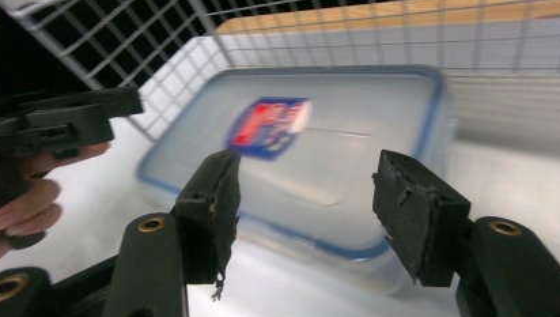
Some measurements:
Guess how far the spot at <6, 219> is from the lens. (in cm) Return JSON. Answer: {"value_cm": 18.3}
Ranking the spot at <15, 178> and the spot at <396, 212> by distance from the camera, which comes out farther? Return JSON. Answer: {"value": "spot at <15, 178>"}
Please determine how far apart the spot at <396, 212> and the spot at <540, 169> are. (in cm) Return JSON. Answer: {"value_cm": 15.1}
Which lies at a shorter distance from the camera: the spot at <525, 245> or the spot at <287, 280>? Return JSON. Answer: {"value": "spot at <525, 245>"}
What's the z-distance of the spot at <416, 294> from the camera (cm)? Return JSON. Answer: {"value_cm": 17.2}
